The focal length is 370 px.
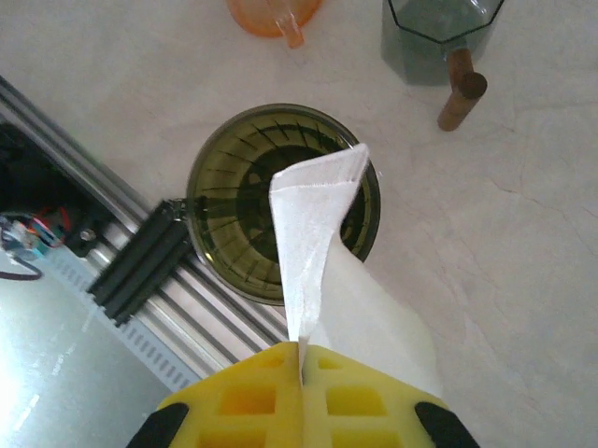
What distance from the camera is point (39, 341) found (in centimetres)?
47.9

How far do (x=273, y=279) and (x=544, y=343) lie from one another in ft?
0.910

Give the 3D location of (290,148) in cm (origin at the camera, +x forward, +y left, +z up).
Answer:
(21.6, 0.3, 4.5)

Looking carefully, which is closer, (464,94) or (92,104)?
(464,94)

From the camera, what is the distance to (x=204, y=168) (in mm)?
208

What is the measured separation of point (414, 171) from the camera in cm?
35.0

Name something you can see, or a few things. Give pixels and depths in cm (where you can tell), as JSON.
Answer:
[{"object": "white coffee filter", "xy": [316, 214]}, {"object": "green dripper", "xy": [234, 214], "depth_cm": 22.9}]

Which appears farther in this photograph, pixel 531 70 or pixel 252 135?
pixel 531 70

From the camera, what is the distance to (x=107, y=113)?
0.430m

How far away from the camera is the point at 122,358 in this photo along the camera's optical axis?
1.470 feet

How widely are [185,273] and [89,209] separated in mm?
142

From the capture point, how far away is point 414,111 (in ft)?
1.134

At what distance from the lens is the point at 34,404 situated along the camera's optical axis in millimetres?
487

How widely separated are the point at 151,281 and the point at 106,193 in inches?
4.82

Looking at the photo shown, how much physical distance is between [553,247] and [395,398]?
33.6cm

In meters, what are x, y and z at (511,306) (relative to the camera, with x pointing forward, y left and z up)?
(0.336, -0.200, -0.075)

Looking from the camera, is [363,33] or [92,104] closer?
[363,33]

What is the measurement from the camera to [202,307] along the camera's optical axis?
1.367 ft
